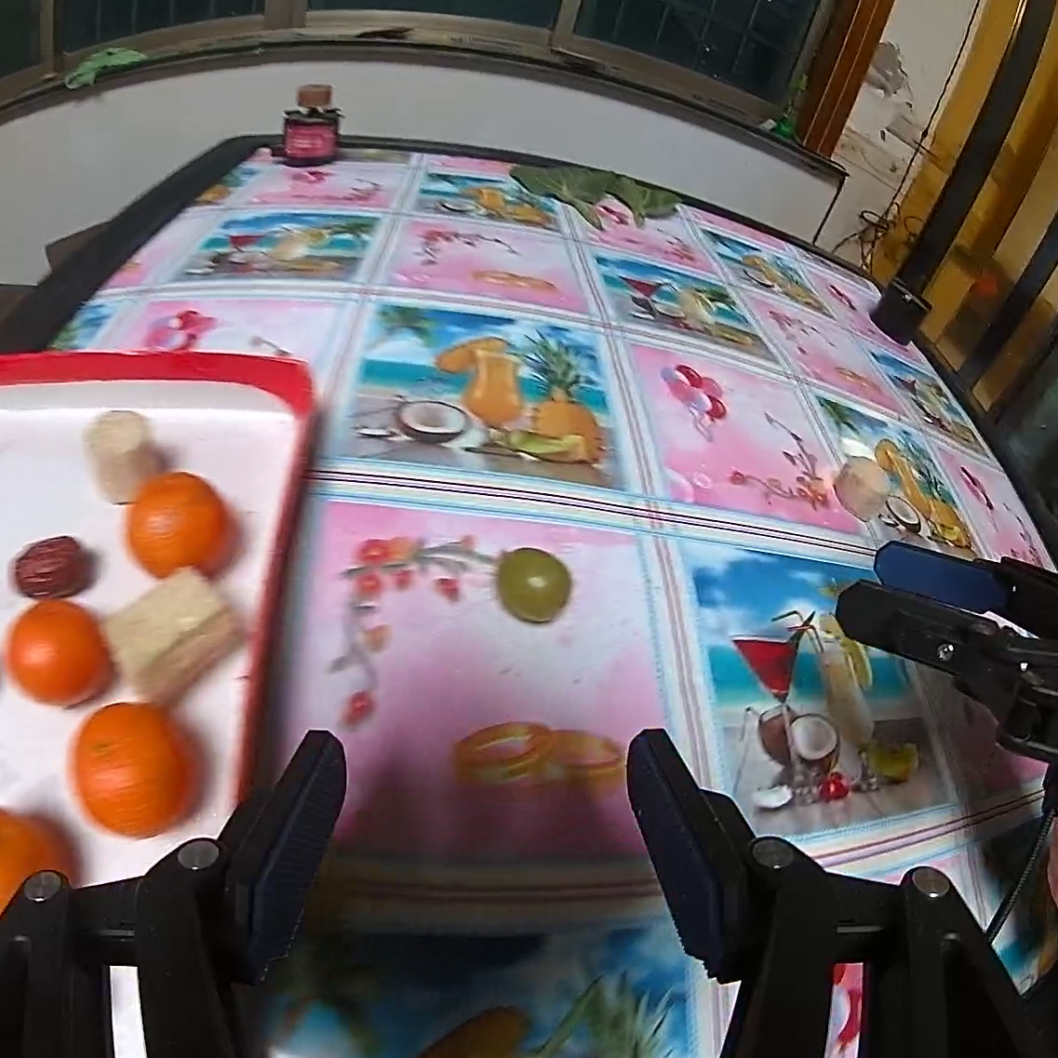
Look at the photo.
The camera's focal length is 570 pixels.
(1) Find the true width of the green fruit at (x=533, y=585). Roughly is fine.
Solution: Around 29 millimetres across.
(2) Distance, the green fruit at (x=533, y=585) to the small dark red jar at (x=312, y=132)? Roughly is fine.
Solution: Just about 526 millimetres.
